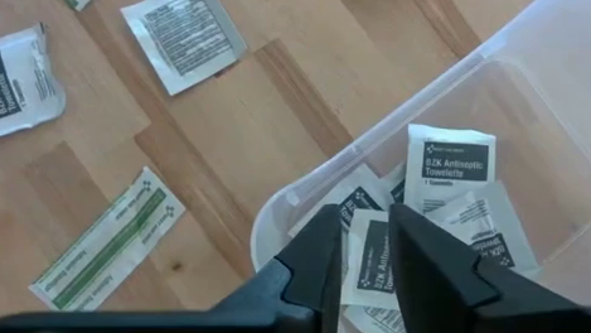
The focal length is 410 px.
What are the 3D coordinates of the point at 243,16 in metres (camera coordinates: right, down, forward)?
(-0.030, -0.087, 0.241)

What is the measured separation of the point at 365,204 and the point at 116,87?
15.3 cm

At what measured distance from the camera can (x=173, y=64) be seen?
238mm

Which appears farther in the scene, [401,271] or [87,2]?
[87,2]

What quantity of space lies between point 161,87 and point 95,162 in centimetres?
5.5

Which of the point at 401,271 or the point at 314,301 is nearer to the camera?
the point at 314,301

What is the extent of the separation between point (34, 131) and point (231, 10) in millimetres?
128

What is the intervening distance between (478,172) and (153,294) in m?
0.190

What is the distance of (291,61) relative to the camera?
23.9 cm

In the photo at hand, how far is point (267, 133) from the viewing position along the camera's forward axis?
23.7 cm

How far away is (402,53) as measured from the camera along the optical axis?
239mm

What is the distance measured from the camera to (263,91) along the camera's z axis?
239 millimetres

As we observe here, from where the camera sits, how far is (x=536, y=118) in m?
0.236

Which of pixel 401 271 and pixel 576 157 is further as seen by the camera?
pixel 576 157

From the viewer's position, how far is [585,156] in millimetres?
234

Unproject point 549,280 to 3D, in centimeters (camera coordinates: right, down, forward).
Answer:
(15.0, 6.7, 22.9)

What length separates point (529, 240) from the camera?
0.760 feet
